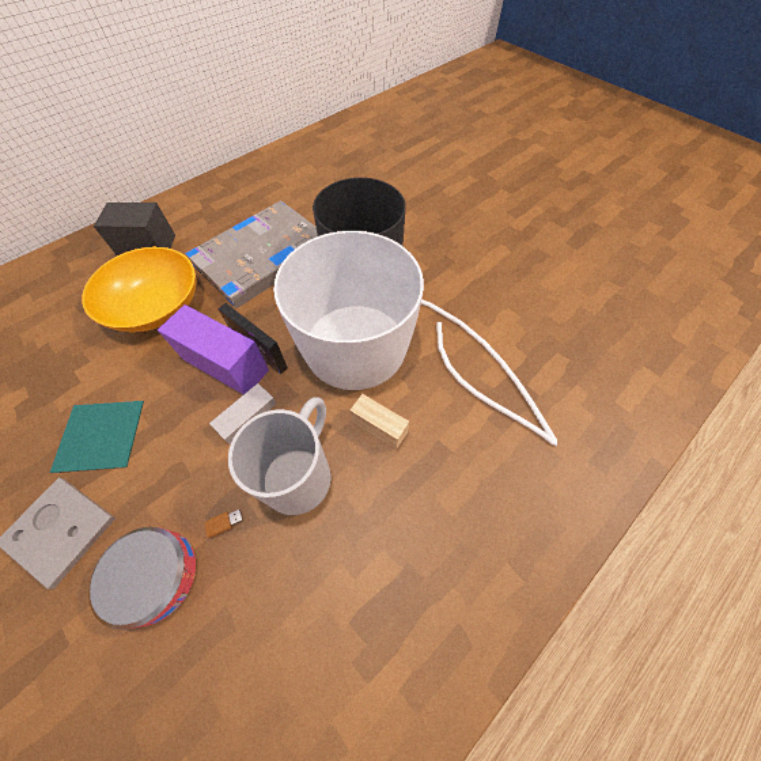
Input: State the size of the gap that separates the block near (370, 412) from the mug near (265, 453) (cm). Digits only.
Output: 2.7
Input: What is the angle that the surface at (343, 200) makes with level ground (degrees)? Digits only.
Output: 90
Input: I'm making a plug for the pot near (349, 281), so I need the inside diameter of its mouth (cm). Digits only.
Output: 15.6
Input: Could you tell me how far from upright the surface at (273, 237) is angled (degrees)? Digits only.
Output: 90
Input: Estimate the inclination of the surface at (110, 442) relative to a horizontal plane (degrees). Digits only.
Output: 0
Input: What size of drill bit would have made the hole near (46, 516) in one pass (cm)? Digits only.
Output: 2.7
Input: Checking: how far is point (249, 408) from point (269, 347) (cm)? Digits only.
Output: 7.8
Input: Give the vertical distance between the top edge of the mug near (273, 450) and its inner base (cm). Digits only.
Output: 10.0
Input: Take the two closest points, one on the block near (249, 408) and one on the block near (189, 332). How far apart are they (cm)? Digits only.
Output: 0.6
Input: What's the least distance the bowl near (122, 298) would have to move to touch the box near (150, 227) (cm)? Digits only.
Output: 2.2
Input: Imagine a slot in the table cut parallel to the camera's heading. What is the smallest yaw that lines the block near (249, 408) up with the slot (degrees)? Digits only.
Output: 42
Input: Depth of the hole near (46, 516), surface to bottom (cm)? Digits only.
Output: 0.4
